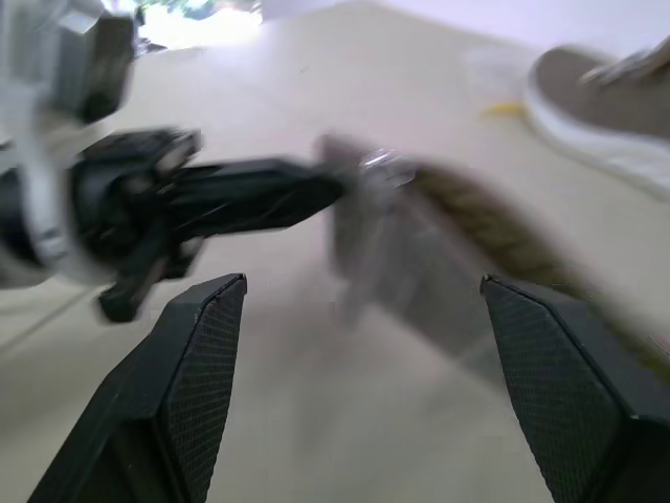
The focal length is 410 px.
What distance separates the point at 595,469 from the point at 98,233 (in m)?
0.161

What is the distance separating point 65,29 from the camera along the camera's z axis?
129 mm

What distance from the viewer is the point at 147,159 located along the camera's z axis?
0.503ft

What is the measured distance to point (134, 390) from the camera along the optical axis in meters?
0.060

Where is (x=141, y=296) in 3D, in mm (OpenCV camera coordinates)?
(-65, 15, 142)

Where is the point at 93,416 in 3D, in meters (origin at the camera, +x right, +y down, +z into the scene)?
(-0.034, 0.024, 0.058)

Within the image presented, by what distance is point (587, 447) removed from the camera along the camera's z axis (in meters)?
0.062

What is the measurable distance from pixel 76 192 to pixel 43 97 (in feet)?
0.107

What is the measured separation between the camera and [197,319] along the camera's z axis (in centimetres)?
7.3

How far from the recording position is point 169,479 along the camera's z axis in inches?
2.41

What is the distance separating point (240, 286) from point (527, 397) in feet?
0.219

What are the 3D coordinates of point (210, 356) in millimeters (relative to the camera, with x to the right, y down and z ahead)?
(-22, 20, 76)

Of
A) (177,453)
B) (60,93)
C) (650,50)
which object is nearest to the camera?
(177,453)

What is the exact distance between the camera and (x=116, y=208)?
0.151 metres

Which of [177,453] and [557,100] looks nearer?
[177,453]

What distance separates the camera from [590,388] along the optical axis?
0.202 feet

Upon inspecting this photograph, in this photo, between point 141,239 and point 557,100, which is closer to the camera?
point 141,239

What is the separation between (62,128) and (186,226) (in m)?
0.055

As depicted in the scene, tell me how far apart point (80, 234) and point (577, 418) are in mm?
161

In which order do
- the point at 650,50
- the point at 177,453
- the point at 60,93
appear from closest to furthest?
1. the point at 177,453
2. the point at 60,93
3. the point at 650,50

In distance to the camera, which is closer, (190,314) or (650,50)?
(190,314)

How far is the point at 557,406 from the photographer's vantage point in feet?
0.228

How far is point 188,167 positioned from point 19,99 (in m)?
0.060
